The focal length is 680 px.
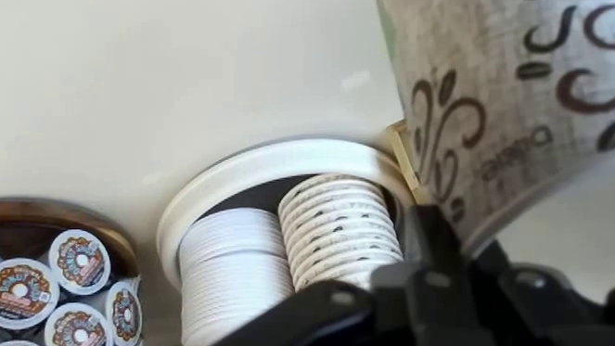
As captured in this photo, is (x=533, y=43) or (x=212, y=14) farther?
(x=212, y=14)

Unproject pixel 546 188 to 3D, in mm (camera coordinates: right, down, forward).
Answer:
(45, 3, 128)

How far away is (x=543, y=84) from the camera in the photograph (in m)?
0.14

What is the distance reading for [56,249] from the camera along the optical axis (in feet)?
1.60

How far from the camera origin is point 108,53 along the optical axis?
415 millimetres

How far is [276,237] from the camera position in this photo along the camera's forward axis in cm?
52.1

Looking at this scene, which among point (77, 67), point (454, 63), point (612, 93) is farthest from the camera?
point (77, 67)

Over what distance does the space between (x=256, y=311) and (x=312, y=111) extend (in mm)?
148

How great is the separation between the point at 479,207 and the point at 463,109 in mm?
24

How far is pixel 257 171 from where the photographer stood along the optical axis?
49.6cm

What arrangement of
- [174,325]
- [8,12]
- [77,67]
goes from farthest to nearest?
[174,325], [77,67], [8,12]

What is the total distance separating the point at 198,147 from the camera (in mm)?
499

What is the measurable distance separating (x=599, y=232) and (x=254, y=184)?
330 mm

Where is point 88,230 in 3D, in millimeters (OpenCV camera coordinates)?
(-168, 44, 524)

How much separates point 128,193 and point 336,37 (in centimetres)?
20.5

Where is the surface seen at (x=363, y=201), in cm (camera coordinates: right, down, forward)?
(4.1, 2.1, 50.6)

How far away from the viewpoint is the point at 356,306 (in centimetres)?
12.0

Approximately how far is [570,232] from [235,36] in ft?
0.93

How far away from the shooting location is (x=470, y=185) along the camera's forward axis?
0.14m

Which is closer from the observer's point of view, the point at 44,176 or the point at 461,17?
the point at 461,17

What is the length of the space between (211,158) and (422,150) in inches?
14.18

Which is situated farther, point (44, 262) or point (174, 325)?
point (174, 325)

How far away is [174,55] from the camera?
1.401ft
